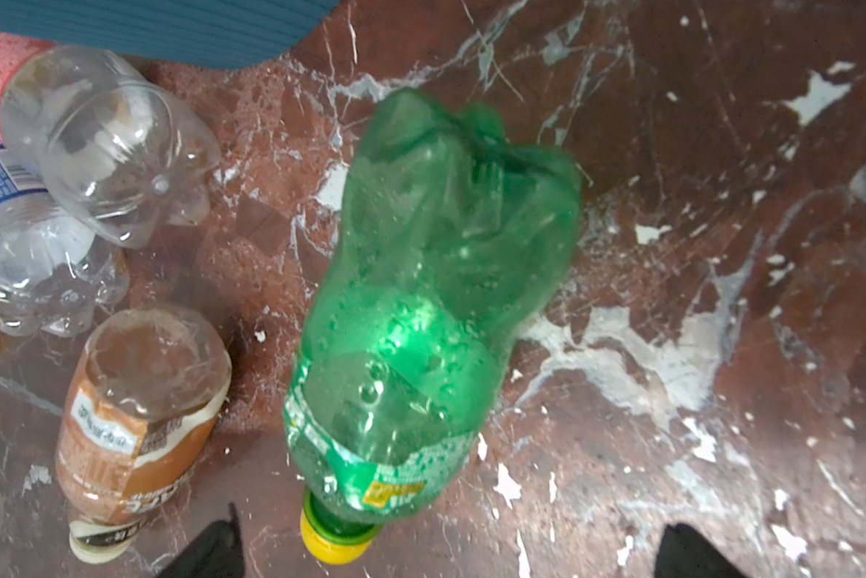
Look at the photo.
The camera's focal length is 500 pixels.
Suppose a person claims the brown bottle at 146,395 is farther from the lens than the green bottle at 458,227. Is that person wrong or right? right
Which of the green bottle at 458,227 or the brown bottle at 146,395 has the larger y coordinate if y increases downward in the image? the brown bottle
If the green bottle at 458,227 were pushed straight toward the brown bottle at 146,395, which way would it move from the camera's view, left or right? left
If the screen darkens row by row starting at the top, which of the brown bottle at 146,395 or the green bottle at 458,227 goes dark first? the green bottle
Seen from the camera, does reaching the green bottle at 458,227 from its left put the hand between the brown bottle at 146,395 and the green bottle at 458,227? yes
